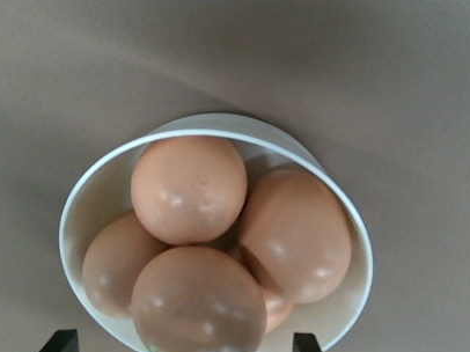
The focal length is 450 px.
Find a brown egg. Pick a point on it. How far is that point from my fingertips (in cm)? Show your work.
Where the fingertips would meet: pixel (188, 349), depth ≈ 16.4 cm
Brown egg: pixel (198, 310), depth ≈ 14.1 cm
Ahead = object depth - fingertip depth = 14.1 - 16.4 = -2.3 cm
Right of the fingertips ≈ 0.5 cm
Down from the fingertips ≈ -2.1 cm
Distance = sqrt(ahead^2 + right^2 + down^2) = sqrt((-2.3)^2 + 0.5^2 + (-2.1)^2) = 3.2 cm
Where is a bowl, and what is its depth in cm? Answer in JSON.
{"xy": [101, 195], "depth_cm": 18.4}
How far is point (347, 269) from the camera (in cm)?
17.3
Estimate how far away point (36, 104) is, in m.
0.196
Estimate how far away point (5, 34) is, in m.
0.182
